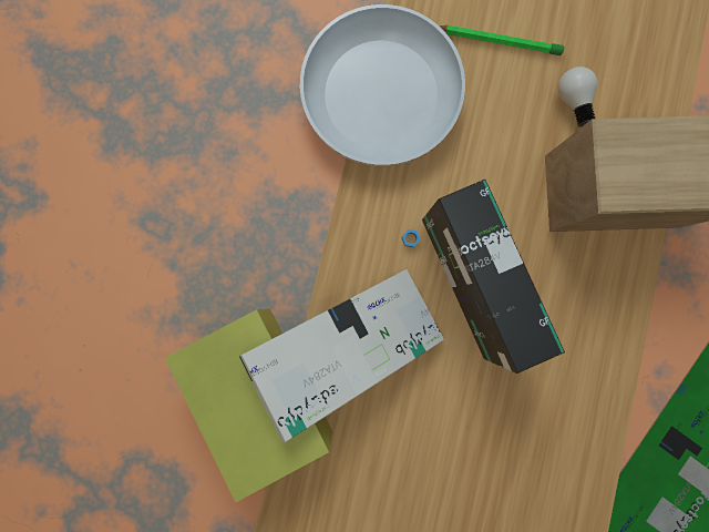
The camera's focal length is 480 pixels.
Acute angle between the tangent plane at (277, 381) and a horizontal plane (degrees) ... 26°
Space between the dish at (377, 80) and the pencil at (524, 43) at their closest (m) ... 0.012 meters
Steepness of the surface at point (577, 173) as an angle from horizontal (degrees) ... 90°
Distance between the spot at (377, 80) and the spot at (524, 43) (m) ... 0.123 meters
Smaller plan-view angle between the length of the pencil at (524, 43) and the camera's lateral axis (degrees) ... 11°
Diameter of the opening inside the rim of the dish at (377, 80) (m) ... 0.123 meters
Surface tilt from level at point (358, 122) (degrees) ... 0°
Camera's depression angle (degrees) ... 86°
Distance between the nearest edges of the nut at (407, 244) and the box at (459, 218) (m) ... 0.008 meters
